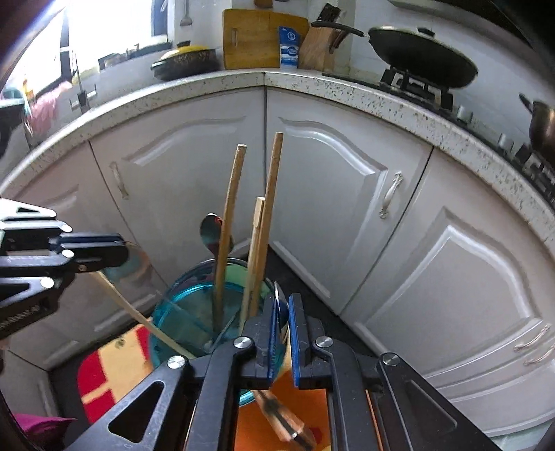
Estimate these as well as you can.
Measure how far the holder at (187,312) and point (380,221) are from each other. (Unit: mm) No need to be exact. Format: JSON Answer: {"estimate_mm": 396}
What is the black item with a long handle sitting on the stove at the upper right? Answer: A frying pan or wok
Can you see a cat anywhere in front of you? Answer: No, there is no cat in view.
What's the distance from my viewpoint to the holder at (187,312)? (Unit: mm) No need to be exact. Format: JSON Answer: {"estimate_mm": 188}
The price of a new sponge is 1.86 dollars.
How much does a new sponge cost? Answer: A new sponge costs 1.86 dollars.
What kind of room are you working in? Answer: You are in a kitchen with light-coloured cabinets and a speckled countertop.
